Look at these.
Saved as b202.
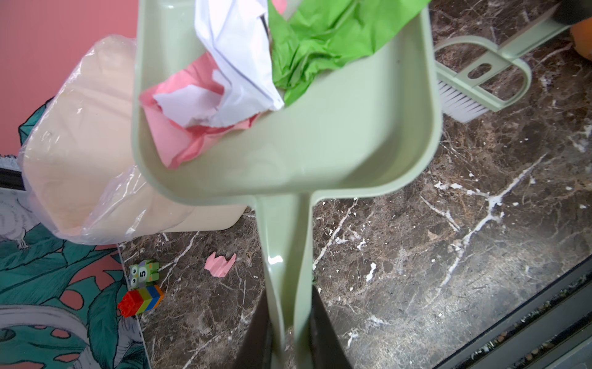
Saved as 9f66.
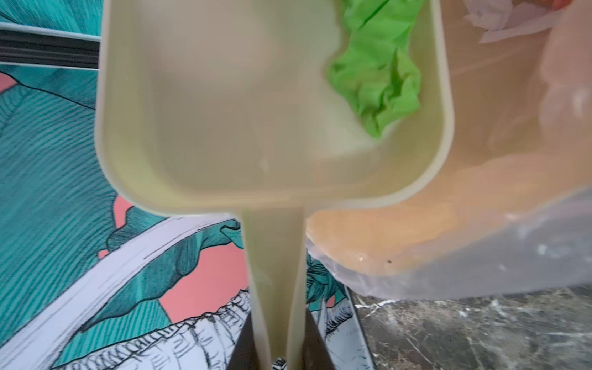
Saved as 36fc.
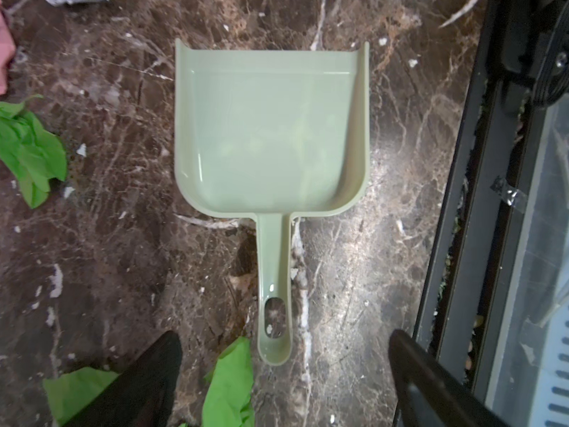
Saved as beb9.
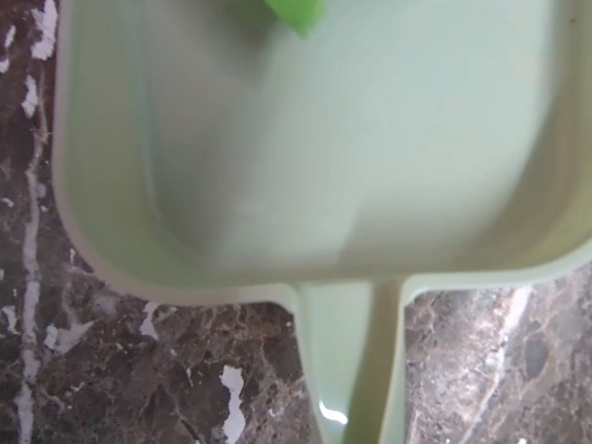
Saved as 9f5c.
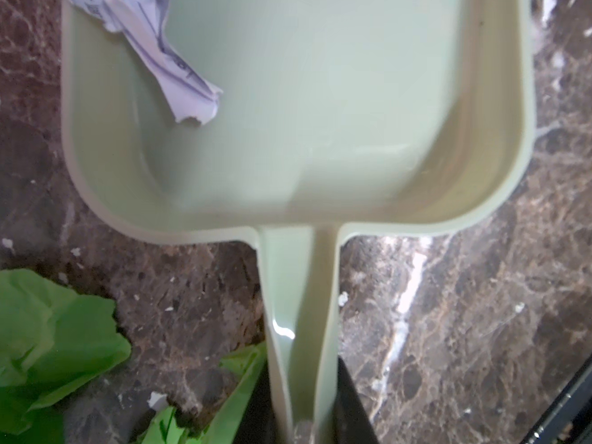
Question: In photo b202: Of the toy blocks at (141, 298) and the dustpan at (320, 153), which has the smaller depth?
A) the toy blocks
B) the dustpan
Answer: B) the dustpan

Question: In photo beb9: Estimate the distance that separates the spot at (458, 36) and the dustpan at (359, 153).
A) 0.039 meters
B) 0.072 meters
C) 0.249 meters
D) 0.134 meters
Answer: A) 0.039 meters

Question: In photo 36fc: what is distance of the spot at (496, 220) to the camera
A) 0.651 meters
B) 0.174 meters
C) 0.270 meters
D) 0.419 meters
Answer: B) 0.174 meters

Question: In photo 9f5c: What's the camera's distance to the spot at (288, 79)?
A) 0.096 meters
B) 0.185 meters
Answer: A) 0.096 meters

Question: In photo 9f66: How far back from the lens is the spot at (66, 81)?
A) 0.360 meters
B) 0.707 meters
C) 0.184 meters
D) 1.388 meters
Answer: A) 0.360 meters

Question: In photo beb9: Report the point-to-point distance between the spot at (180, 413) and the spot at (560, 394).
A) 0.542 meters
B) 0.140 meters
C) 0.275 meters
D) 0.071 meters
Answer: B) 0.140 meters

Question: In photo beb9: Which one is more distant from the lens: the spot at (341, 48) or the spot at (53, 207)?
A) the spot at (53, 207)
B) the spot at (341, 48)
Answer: A) the spot at (53, 207)

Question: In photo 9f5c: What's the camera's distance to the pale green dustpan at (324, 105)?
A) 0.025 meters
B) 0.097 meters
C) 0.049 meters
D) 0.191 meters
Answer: B) 0.097 meters

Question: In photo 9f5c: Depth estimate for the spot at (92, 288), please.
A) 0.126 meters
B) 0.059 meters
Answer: A) 0.126 meters

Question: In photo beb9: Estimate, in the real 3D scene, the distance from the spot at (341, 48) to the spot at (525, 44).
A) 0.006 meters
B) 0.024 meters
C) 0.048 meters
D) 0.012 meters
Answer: C) 0.048 meters

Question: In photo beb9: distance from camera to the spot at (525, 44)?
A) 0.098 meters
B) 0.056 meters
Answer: A) 0.098 meters

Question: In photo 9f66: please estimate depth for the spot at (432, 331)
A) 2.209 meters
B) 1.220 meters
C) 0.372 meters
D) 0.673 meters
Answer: C) 0.372 meters

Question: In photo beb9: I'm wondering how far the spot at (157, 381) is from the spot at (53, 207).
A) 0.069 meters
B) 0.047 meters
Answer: A) 0.069 meters

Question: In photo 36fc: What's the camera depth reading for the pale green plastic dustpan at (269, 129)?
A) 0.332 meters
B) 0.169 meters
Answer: B) 0.169 meters

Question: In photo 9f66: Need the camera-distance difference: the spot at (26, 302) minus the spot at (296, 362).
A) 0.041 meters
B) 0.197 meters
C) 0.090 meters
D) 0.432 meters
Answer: B) 0.197 meters

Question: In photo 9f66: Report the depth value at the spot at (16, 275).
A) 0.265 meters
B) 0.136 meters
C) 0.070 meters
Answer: A) 0.265 meters

